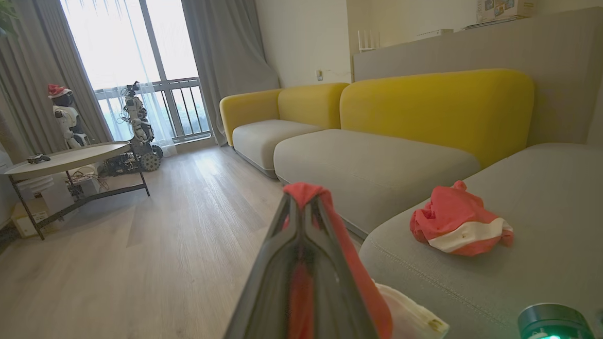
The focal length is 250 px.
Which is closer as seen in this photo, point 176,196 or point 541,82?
point 541,82

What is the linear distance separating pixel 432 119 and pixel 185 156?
3.037m

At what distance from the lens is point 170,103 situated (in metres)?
3.577

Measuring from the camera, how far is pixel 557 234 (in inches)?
19.00

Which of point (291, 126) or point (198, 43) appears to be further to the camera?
point (198, 43)

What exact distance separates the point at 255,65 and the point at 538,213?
11.932 ft

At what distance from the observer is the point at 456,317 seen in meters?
0.432

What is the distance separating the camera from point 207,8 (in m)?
3.372

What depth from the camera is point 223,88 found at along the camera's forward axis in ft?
11.861

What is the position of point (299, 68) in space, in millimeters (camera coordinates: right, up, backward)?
(-22, 1228, -3037)

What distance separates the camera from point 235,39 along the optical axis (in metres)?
3.490

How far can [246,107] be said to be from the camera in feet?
9.579

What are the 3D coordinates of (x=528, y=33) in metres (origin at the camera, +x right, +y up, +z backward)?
(1.013, 0.607, -1.049)

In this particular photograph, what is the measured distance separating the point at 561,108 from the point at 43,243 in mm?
2936

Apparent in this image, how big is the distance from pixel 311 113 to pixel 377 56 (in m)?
0.740

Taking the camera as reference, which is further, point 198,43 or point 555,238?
point 198,43

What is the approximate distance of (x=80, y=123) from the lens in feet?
8.481
